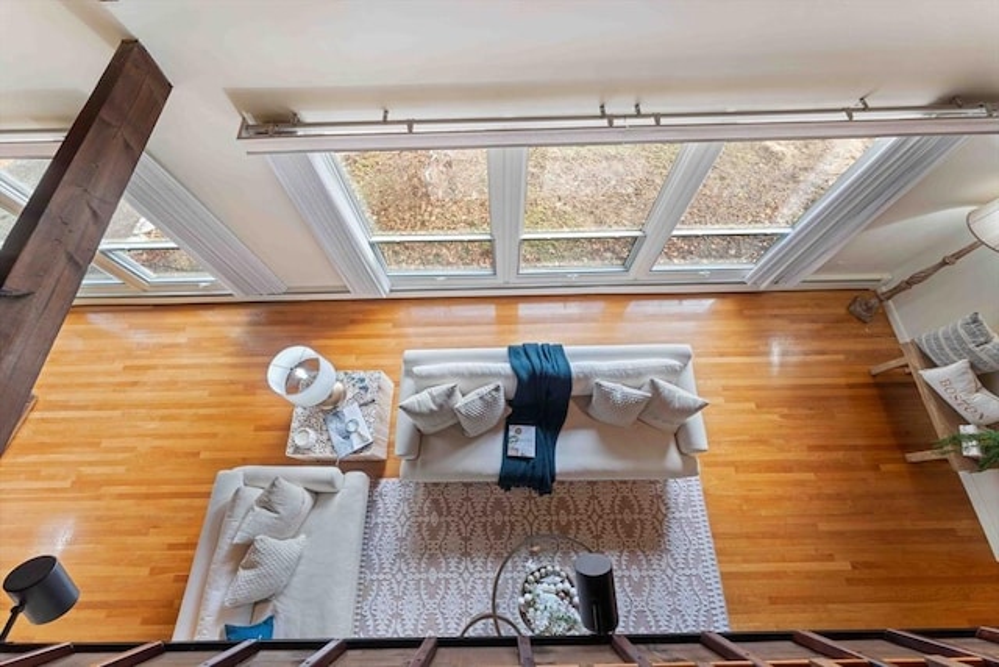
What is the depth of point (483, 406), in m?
2.252
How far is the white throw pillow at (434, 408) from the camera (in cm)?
222.9
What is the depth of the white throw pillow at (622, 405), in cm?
224.4
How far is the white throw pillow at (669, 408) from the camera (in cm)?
220.1
